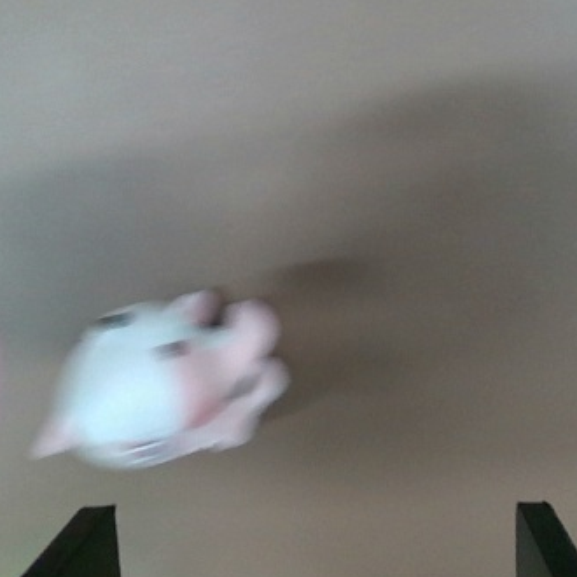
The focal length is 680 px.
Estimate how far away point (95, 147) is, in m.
0.565
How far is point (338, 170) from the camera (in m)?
0.511
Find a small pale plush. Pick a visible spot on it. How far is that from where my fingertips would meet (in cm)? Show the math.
Where the fingertips would meet: pixel (318, 514), depth ≈ 16.4 cm
Small pale plush: pixel (166, 380), depth ≈ 44.5 cm
Forward = object depth - fingertip depth = 44.5 - 16.4 = 28.1 cm
Right of the fingertips ≈ -11.8 cm
Down from the fingertips ≈ 1.4 cm
Distance = √(forward² + right² + down²) = √(28.1² + (-11.8)² + 1.4²) = 30.5 cm
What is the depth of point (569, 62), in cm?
44.2
